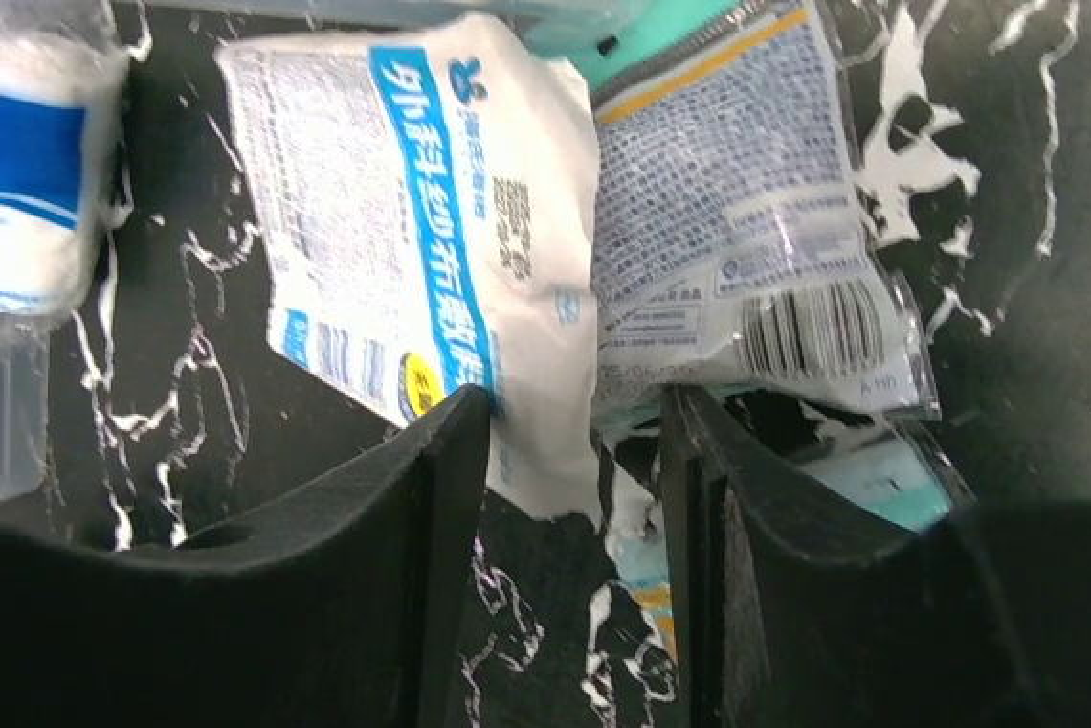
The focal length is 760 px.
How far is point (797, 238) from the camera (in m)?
0.129
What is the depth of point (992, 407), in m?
0.136
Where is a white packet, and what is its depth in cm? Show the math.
Pixel: (737, 276)
Opposite edges: (737, 11), (763, 385)
Apparent size = sqrt((763 - 737)^2 + (385 - 11)^2) = 375 px
Actual size: about 6.7 cm
Distance from the camera = focal length * actual size / apparent size = 760 * 6.7 / 375 = 13.6 cm
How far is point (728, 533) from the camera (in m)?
0.079
